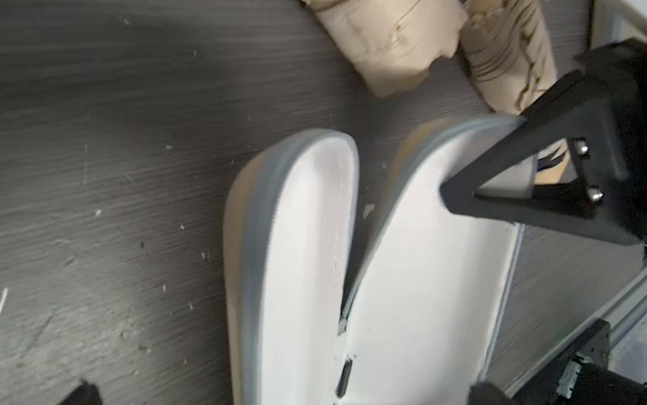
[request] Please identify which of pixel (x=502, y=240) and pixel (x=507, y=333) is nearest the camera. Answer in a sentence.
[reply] Pixel (x=502, y=240) is closer.
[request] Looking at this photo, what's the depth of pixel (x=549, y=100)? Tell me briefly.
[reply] About 19.0cm from the camera.
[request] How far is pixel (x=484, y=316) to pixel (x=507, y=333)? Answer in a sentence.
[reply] It comes to 16.4cm.
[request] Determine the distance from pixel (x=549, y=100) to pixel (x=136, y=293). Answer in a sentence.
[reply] The distance is about 19.0cm.
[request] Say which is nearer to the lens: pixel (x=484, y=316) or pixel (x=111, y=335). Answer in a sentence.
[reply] Pixel (x=111, y=335) is in front.
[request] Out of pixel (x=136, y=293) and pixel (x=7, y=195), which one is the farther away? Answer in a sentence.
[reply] Pixel (x=136, y=293) is the farther one.
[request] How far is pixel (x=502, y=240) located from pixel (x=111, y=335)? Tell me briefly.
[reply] Around 19.8cm, point to point.
